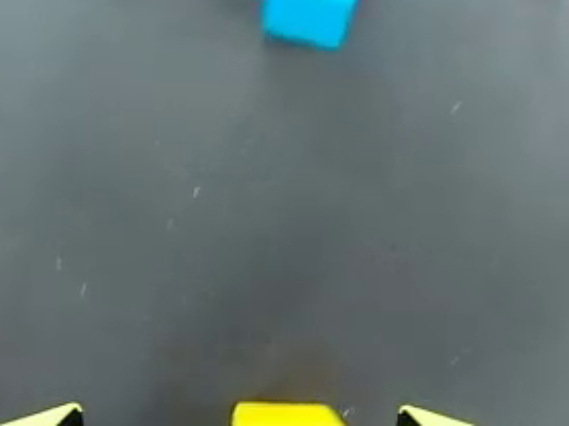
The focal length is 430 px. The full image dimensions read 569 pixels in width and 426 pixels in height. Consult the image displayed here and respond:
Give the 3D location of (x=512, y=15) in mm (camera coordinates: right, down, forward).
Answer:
(115, -100, 176)

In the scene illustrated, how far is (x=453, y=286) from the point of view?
141 millimetres

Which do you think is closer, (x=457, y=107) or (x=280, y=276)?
(x=280, y=276)

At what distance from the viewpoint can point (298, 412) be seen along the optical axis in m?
0.12

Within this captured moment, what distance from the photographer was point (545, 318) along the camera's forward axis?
14.1 centimetres

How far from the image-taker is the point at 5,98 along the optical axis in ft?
0.47

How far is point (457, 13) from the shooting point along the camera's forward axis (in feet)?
0.56

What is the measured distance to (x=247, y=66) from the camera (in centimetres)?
15.5

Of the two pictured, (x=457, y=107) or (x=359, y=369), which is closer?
(x=359, y=369)

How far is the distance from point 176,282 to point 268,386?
0.04m

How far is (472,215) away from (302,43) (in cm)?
9.0

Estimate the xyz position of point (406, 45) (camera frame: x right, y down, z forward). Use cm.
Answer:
(5.1, -6.9, 16.3)

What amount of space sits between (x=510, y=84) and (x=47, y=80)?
0.634 ft

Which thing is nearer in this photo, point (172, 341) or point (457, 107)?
point (172, 341)

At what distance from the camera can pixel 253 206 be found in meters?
0.14

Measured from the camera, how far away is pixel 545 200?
0.502 ft

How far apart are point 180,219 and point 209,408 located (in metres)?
0.06

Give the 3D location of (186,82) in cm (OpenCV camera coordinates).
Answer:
(-3.5, -4.9, 15.1)

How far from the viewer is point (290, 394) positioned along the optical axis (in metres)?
0.13

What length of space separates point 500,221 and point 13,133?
19.0 cm

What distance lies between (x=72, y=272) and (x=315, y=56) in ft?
0.39
